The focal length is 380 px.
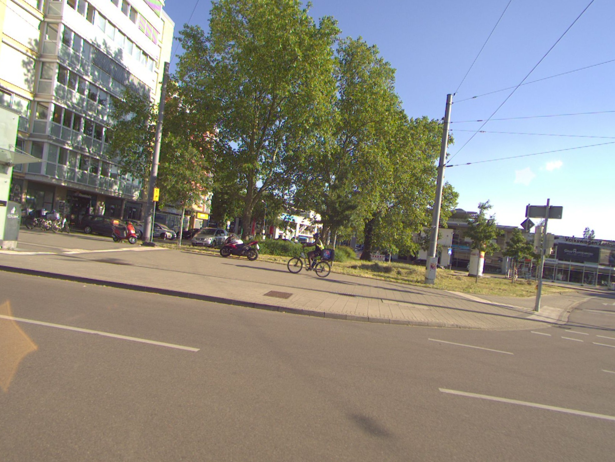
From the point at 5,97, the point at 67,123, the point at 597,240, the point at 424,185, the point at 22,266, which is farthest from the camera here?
the point at 597,240

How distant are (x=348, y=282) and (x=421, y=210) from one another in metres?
21.8

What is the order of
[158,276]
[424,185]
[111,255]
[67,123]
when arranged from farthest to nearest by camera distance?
[424,185] > [67,123] > [111,255] > [158,276]

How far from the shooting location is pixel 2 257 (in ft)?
35.0

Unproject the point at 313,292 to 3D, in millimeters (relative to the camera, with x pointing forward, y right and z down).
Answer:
(12018, 194, 1875)

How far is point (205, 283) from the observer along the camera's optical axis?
34.6 feet

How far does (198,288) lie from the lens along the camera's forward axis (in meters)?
9.44

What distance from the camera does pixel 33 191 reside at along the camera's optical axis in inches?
1130

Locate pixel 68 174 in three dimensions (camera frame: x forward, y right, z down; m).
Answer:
(29.73, -18.01, -4.10)

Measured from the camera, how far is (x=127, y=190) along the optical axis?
121 ft

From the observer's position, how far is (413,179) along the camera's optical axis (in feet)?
132

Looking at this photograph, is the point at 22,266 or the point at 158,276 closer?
the point at 22,266

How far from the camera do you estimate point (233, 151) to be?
3183 centimetres

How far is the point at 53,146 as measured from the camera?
28.2m

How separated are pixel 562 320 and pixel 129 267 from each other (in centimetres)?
1536

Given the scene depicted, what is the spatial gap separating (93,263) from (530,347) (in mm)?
12194

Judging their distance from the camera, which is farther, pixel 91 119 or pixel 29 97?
pixel 91 119

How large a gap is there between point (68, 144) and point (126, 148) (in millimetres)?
7652

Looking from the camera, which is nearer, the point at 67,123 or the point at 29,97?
the point at 29,97

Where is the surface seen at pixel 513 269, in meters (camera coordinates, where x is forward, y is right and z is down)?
(60.81, 34.08, 6.06)

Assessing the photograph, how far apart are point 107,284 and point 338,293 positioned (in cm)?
686

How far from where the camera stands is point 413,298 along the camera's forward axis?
1373cm

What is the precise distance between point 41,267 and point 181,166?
57.2 feet
